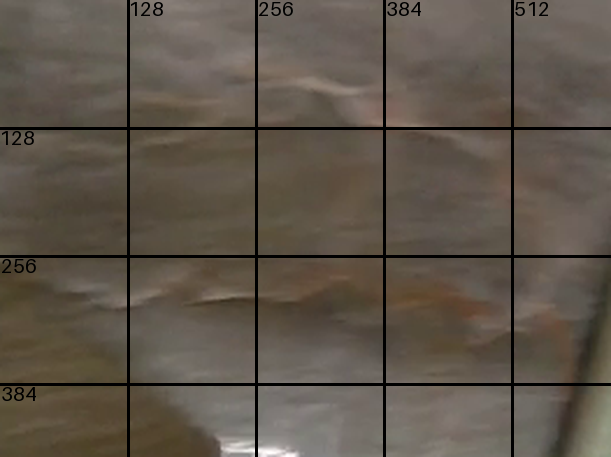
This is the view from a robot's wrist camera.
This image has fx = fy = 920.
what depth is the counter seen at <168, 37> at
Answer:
Depth: 7.8 centimetres.
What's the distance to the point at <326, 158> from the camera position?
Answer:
8.7 centimetres or so.
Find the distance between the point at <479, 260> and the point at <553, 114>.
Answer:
Around 1.8 centimetres.
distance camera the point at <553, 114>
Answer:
The point at <553, 114> sits about 9.5 centimetres away.
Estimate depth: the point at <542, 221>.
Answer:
About 10.0 centimetres.
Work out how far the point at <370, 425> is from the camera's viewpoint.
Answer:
10.1 centimetres, roughly.
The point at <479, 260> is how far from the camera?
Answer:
Roughly 9.9 centimetres from the viewpoint.
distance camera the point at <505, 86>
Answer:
Depth: 9.2 centimetres.
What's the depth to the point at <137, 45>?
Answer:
Around 7.7 centimetres.
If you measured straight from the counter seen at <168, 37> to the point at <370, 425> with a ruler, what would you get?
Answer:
roughly 4.8 centimetres
